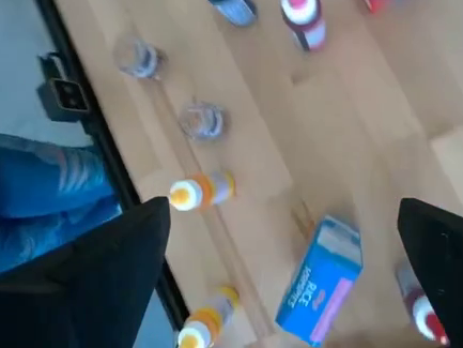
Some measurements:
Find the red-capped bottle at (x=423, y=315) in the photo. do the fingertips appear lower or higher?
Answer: Higher
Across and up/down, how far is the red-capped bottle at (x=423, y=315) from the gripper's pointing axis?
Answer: 4.6 inches right; 5.9 inches down
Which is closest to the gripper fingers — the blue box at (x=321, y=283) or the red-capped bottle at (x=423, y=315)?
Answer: The blue box
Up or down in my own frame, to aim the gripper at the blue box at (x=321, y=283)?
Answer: Down
